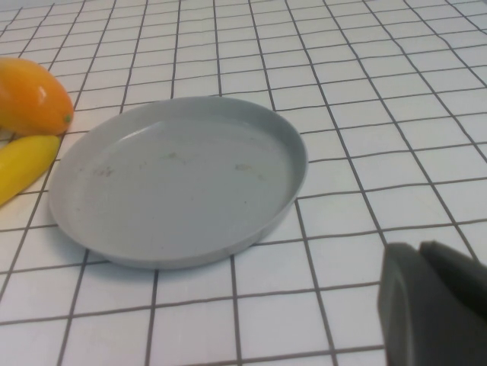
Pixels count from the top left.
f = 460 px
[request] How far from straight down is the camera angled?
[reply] Approximately 49°.
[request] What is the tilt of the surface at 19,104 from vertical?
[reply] Approximately 30°.
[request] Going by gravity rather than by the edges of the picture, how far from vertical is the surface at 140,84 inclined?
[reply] Approximately 90°.
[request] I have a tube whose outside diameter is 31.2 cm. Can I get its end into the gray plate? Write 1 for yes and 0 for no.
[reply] 0
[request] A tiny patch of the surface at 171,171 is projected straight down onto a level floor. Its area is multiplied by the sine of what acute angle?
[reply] Approximately 90°.
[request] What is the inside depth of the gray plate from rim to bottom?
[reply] Approximately 1.5 cm.
